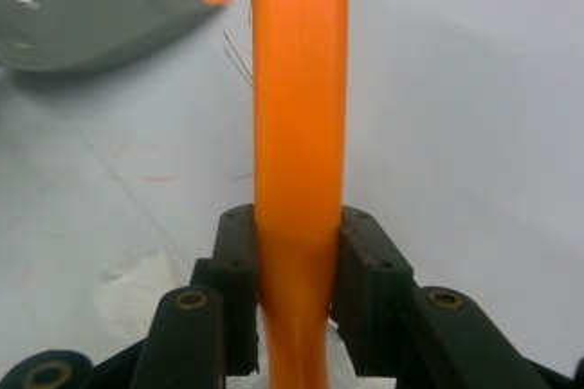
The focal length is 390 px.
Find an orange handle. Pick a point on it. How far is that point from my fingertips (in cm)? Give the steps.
Where the fingertips would meet: pixel (289, 238), depth: about 11.2 cm
Orange handle: pixel (300, 26), depth: about 8.3 cm
Forward = object depth - fingertip depth = 8.3 - 11.2 = -2.9 cm
Right of the fingertips: about 0.0 cm
Down from the fingertips: about -4.7 cm
Straight-line distance = sqrt(forward^2 + right^2 + down^2) = sqrt((-2.9)^2 + 0.0^2 + (-4.7)^2) = 5.5 cm
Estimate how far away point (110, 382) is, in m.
0.06
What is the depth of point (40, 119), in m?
0.28
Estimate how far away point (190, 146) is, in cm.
24.1
